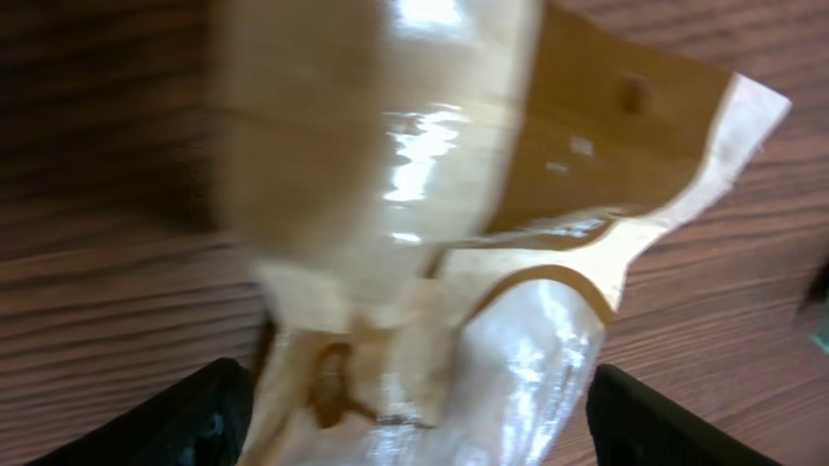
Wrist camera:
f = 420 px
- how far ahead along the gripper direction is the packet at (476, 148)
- 0.048 metres
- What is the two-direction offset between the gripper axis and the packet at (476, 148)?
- Right 0.018 metres, up 0.041 metres
